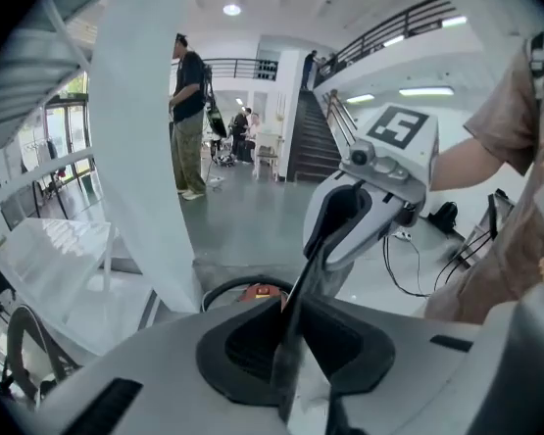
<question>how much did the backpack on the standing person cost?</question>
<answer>can't tell from a photo</answer>
<question>The spot at (318, 103) nearer to the lens than the spot at pixel (258, 293)? (Y/N)</question>
<answer>N</answer>
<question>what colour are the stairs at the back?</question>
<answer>dark grey or black</answer>
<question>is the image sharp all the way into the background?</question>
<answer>No, the background is somewhat soft and the people far back lack fine detail.</answer>
<question>Is the camera closer to the spot at (319, 153) than to the spot at (275, 143)? (Y/N)</question>
<answer>N</answer>
<question>how far between the spot at pixel (258, 293) and the spot at (275, 143)
(Unit: metres) Number only.</question>
<answer>2.41</answer>
